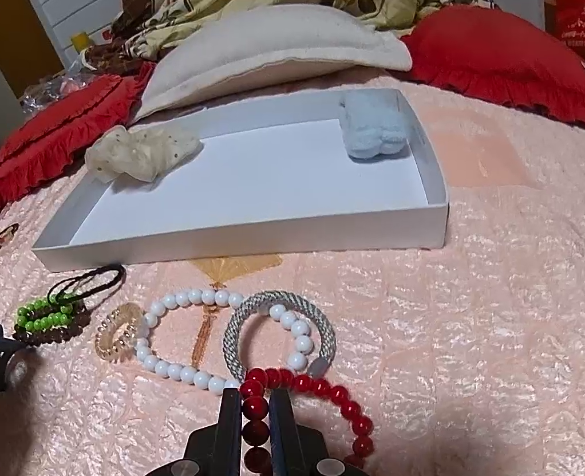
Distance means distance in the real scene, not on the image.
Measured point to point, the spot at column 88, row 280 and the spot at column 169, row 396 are 15 cm apart.
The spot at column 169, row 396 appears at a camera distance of 17 cm.
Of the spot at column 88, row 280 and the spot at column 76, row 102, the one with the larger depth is the spot at column 76, row 102.
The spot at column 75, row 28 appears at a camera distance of 100 cm.
